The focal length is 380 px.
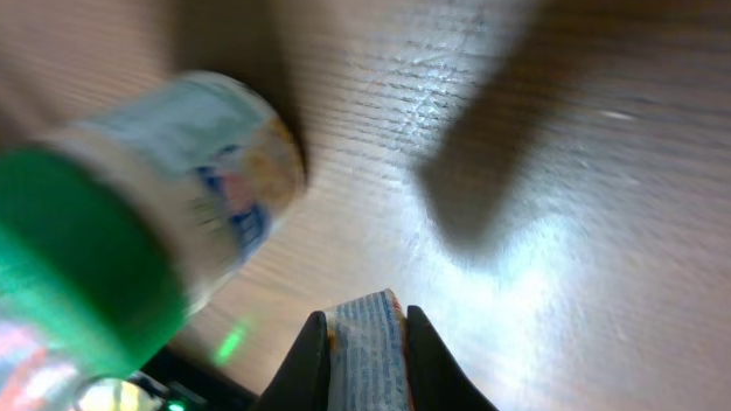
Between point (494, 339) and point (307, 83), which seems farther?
point (494, 339)

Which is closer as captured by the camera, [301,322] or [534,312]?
[534,312]

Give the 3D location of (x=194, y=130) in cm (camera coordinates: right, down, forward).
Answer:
(-5.0, -2.2, 10.9)

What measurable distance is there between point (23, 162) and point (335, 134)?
0.276 feet

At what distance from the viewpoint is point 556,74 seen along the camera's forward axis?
0.298 ft

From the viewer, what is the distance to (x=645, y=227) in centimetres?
10.3

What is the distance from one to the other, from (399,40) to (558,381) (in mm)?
145

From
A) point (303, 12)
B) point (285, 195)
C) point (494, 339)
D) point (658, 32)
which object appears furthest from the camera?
point (494, 339)

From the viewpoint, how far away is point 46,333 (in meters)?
0.085

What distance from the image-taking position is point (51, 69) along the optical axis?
18.7 cm

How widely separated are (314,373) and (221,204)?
62 millimetres

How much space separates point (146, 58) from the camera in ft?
0.496

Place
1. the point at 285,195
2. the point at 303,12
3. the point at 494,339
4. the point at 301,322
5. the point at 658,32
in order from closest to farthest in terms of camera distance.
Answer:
the point at 658,32
the point at 303,12
the point at 285,195
the point at 494,339
the point at 301,322

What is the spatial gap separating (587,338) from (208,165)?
0.139 meters

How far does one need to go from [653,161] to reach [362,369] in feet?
0.279

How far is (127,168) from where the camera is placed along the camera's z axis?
9.3 centimetres

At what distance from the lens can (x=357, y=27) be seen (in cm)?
10.6

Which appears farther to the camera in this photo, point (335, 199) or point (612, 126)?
point (335, 199)

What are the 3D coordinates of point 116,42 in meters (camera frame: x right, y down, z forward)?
(-0.104, -0.068, 0.154)

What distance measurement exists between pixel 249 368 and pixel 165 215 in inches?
10.49

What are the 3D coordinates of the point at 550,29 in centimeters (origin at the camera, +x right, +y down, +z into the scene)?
(4.2, -4.0, 8.6)

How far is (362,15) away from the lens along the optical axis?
0.103 metres

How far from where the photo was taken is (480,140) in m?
0.109
